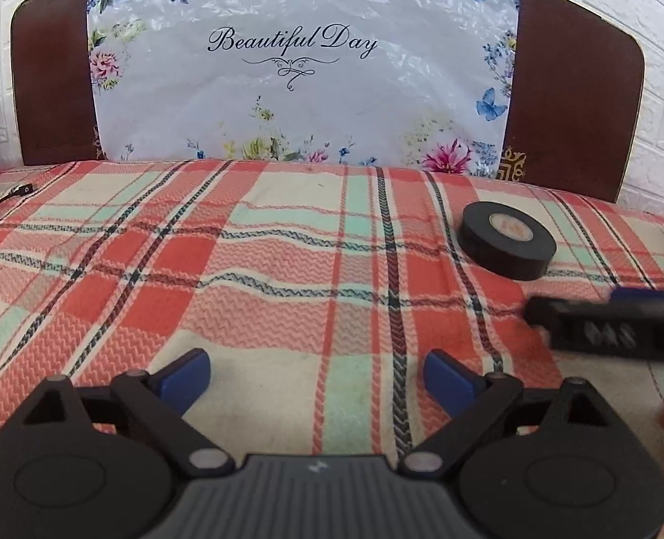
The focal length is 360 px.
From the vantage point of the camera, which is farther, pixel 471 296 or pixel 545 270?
pixel 545 270

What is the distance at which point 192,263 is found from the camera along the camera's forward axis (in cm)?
19.6

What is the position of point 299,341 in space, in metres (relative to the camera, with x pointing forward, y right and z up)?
(0.157, -0.014, -0.031)

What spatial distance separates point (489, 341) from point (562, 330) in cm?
3.8

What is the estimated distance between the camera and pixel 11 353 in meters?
0.125

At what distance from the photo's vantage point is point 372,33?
0.294 metres

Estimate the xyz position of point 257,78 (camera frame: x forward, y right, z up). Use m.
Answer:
(0.320, -0.072, 0.190)

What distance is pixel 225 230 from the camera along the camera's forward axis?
0.224 meters

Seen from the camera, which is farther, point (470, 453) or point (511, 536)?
point (470, 453)

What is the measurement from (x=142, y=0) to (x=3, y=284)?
1.009 ft

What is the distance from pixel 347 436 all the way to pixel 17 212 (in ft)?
1.090

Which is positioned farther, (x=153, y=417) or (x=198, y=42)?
(x=198, y=42)

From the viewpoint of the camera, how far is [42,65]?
0.288 metres

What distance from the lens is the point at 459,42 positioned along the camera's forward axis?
29.2 cm

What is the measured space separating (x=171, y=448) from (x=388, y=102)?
34.9 cm

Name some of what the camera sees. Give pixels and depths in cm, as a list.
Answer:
- dark wooden headboard (574,102): 31.3 cm
- flowered plastic bag (296,68): 31.5 cm

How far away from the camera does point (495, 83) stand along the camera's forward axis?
1.029 feet

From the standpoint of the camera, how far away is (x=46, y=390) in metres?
0.070
